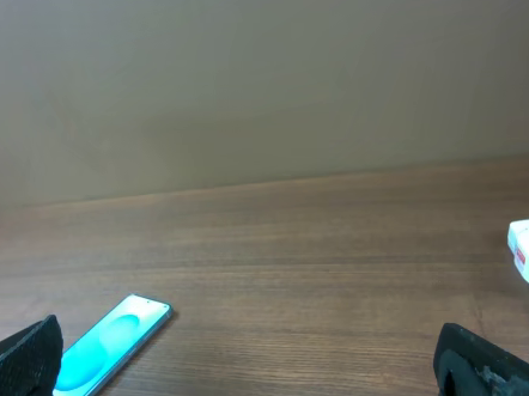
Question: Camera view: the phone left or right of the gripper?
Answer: Left.

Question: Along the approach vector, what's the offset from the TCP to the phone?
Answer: About 186 mm.

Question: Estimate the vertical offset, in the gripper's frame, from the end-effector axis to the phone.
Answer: Down by 208 mm.

